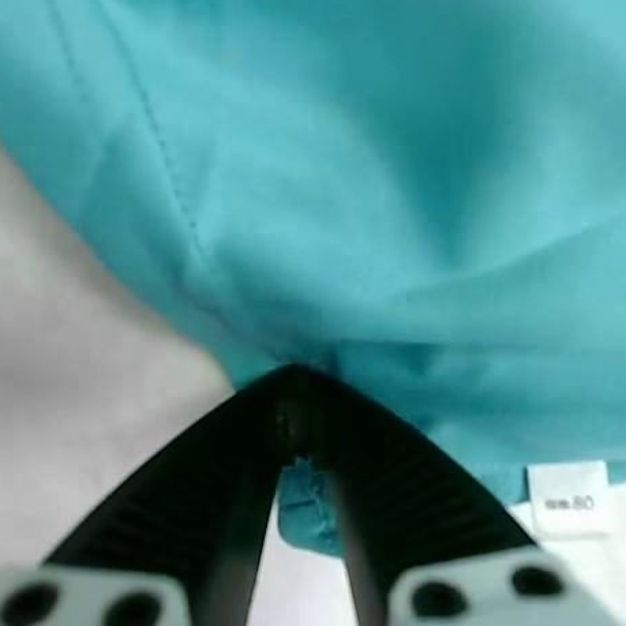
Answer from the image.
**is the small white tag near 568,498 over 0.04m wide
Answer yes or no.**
No

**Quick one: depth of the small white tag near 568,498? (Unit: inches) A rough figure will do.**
I'd estimate 5in.

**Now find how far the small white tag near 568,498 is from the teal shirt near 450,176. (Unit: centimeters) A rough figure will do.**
Around 8cm, point to point.

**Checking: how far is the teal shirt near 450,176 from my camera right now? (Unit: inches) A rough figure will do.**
5in from the camera.

